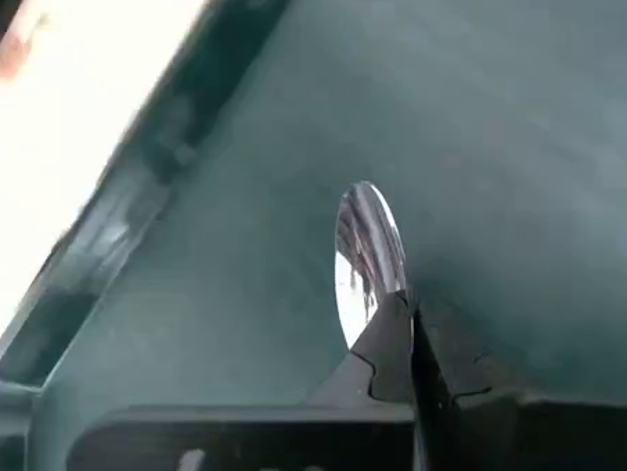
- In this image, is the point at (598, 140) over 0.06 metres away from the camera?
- yes
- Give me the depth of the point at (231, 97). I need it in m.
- 0.189 metres
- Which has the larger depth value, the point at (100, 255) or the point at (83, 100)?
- the point at (83, 100)
